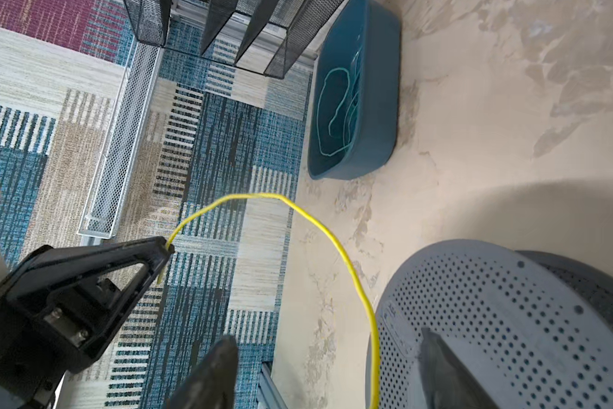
(1) Turning the image 90 degrees counterclockwise, in which half would the grey spool at (571, 360) land, top or bottom?
Solution: Top
(2) For someone facing the lens head-on, which arm, left or right, would have to reach across their body to touch the grey spool at (571, 360)?
Solution: Right
